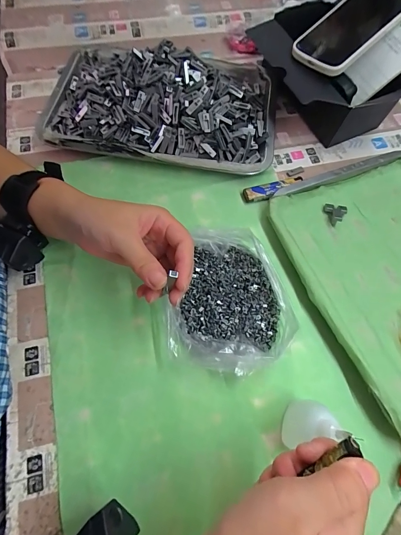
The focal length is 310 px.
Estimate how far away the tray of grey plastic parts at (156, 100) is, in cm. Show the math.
Edges: (51, 93), (275, 126)
Actual size ≈ 30.2 cm
Size in the image = √((275 − 51)² + (126 − 93)²) = 226 px
Depth = focal length × actual size / size in the image = 310 × 30.2 / 226 = 41.4 cm
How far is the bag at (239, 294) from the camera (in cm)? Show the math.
Edges: (239, 230), (239, 376)
Actual size ≈ 15.0 cm
Size in the image = 376 − 230 = 146 px
Depth = focal length × actual size / size in the image = 310 × 15.0 / 146 = 31.8 cm
